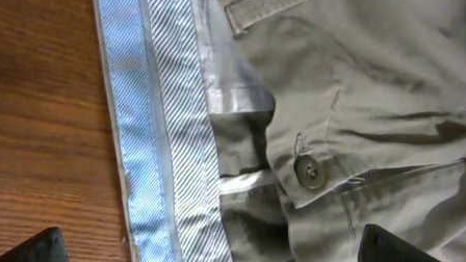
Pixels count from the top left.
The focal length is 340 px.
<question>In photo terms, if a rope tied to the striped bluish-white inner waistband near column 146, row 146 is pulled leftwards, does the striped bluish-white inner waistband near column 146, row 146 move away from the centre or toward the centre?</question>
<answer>away from the centre</answer>
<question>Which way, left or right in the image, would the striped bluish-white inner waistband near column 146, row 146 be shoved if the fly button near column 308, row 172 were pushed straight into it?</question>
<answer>left</answer>
